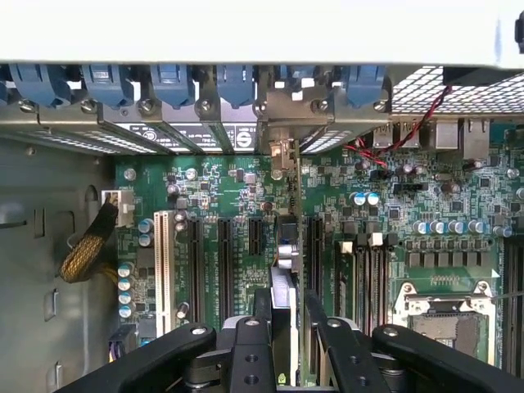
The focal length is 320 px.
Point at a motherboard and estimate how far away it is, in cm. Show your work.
Pixel: (404, 237)
Edges: (118, 245), (503, 245)
Apparent size = 503 − 118 = 385 px
Actual size ≈ 27.4 cm
Distance from the camera = focal length × actual size ÷ apparent size = 320 × 27.4 ÷ 385 = 22.8 cm
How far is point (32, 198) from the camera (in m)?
0.148
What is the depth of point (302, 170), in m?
0.225
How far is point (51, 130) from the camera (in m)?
0.119
